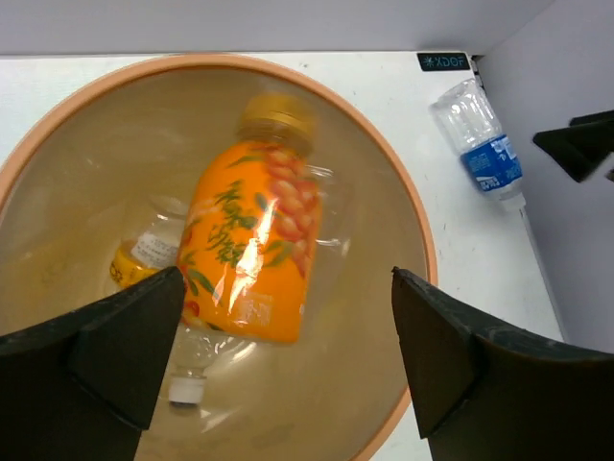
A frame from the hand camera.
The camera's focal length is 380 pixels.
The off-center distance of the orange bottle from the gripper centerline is 0.022 m left.
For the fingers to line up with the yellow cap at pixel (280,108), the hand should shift 0.008 m left.
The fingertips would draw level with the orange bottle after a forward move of 0.070 m.
